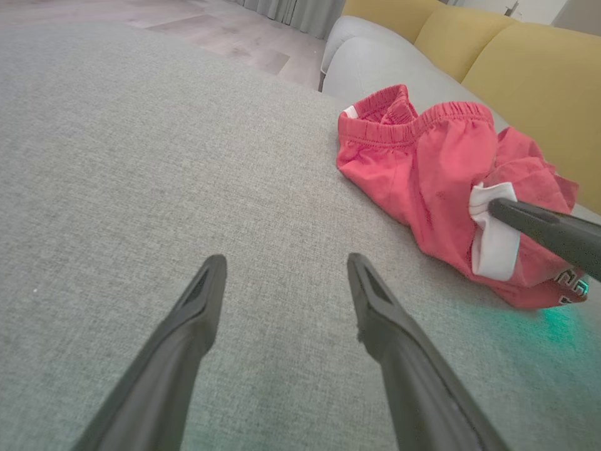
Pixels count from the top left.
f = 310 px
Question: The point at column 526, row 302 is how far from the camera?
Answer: 19.5 centimeters

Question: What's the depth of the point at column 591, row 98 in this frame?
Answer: 81.4 centimeters

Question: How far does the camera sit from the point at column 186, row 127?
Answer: 21.7 centimeters

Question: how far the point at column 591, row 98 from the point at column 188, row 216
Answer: 109.8 centimeters

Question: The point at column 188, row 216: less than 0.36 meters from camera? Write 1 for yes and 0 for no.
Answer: 1

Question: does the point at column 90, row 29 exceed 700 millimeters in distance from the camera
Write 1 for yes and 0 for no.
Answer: 0

